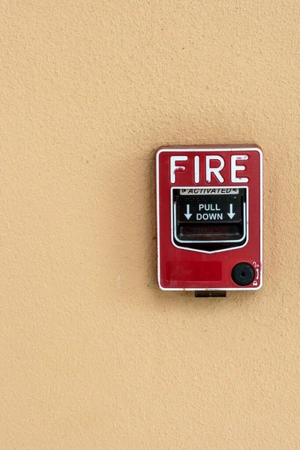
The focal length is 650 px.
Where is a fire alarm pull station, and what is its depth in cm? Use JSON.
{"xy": [210, 219], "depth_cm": 62.3}
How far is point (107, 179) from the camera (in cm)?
66.2
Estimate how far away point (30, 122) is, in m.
0.664
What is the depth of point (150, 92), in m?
0.650
